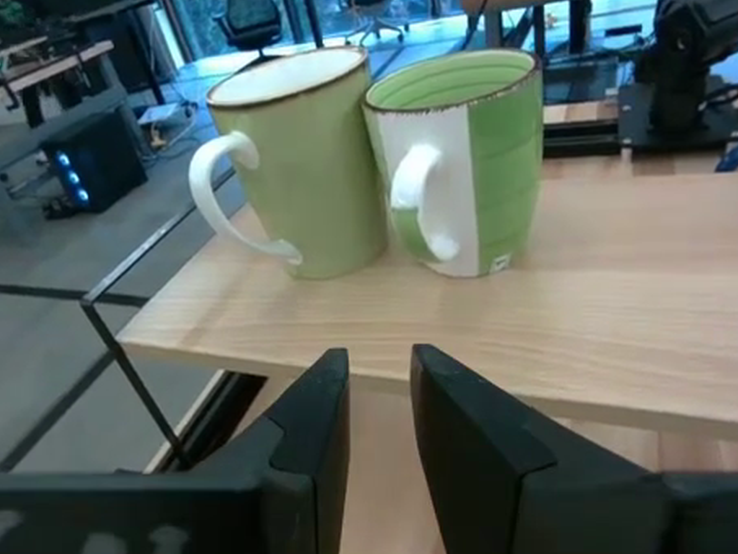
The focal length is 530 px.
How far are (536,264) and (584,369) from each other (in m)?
0.080

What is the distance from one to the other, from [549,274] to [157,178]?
360.5cm

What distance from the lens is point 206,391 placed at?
460 mm

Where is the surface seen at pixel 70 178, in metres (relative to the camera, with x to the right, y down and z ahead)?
(-1.809, -0.599, 3.057)

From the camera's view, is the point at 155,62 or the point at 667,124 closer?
the point at 667,124

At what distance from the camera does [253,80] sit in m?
0.304

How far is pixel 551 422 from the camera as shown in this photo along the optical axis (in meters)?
0.073

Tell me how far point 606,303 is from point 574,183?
0.123 meters

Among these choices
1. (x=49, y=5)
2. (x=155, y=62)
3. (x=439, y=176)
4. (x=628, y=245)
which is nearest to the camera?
(x=439, y=176)

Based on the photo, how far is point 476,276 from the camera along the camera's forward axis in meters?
0.299

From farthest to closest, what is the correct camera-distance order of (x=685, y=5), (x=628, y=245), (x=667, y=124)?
1. (x=667, y=124)
2. (x=685, y=5)
3. (x=628, y=245)

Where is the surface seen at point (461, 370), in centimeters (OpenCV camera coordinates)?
(1.6, 1.6, 9.4)

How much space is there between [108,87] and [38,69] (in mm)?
582

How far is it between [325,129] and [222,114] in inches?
2.15

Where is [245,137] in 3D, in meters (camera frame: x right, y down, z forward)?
(-0.065, -0.072, 0.270)

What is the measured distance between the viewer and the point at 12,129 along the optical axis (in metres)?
3.118

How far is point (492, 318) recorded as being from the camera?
0.894ft

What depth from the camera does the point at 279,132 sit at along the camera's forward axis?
0.266 m

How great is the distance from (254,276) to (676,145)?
54.1cm

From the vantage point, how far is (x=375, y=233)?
327 millimetres

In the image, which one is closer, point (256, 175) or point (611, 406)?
point (611, 406)

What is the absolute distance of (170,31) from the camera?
15.774ft

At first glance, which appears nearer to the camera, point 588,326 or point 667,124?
point 588,326
